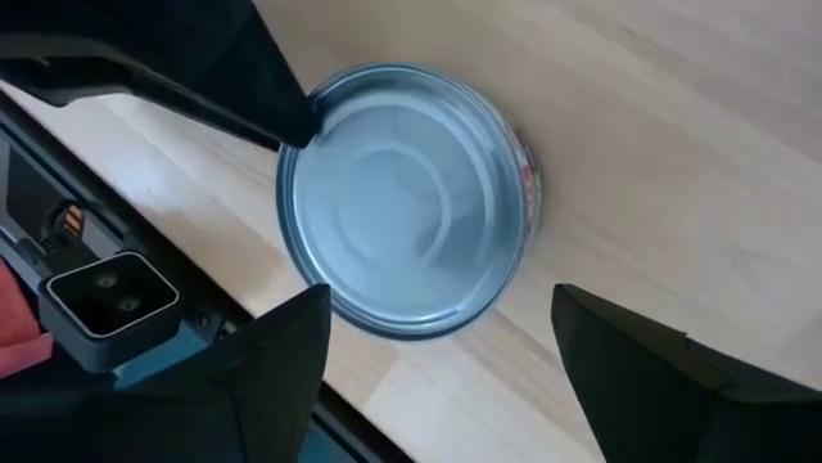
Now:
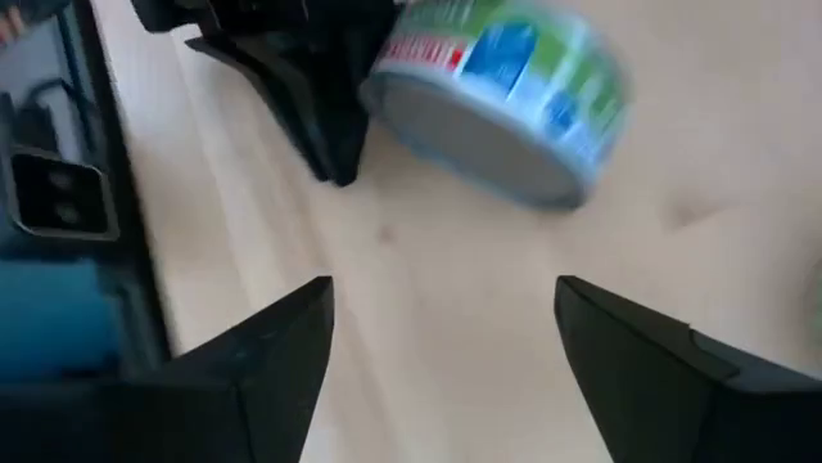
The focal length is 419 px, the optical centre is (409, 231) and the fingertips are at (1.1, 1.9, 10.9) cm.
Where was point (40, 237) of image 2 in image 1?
[123, 335]
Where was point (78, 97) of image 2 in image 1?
[86, 204]
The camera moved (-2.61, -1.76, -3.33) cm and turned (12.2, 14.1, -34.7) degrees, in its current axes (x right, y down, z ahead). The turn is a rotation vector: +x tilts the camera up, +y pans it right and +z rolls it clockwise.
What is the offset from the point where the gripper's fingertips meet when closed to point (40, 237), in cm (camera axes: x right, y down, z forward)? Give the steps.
Match in image 1: (123, 335)
Lens distortion: small
Corrected for the turn = (123, 335) rotated by (-12.2, -14.1, 34.7) degrees = (-116, 190)
Parallax in x = -116 - 40 = -156 px
Pixels from centre = -116 - 409 = -525 px
Depth = (focal length * move right - pixels from centre * move ahead) / parallax = (419 * (-2.61) - (-525) * (-3.33)) / (-156) = (-1093.59 - 1748.25) / (-156) = -2841.84 / (-156) = 18.2 cm
Right of the camera ~ -16.2 cm
Down from the camera ~ 0.3 cm
Offset = (right, down, depth) - fingertips = (-16.2, 0.3, 18.2) - (1.1, 1.9, 10.9) = (-17.3, -1.6, 7.3) cm
Between the fingers? no
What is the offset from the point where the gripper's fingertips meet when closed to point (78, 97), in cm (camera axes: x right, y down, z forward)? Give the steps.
Match in image 1: (86, 204)
Lens distortion: small
Corrected for the turn = (86, 204) rotated by (-12.2, -14.1, 34.7) degrees = (-24, 43)
Parallax in x = -24 - 78 = -102 px
Pixels from centre = -24 - 409 = -433 px
Depth = (focal length * move right - pixels from centre * move ahead) / parallax = (419 * (-2.61) - (-433) * (-3.33)) / (-102) = (-1093.59 - 1441.89) / (-102) = -2535.48 / (-102) = 24.9 cm
Right of the camera ~ -19.9 cm
Down from the camera ~ -8.0 cm
Offset = (right, down, depth) - fingertips = (-19.9, -8.0, 24.9) - (1.1, 1.9, 10.9) = (-21.0, -9.9, 14.0) cm
Between the fingers? no
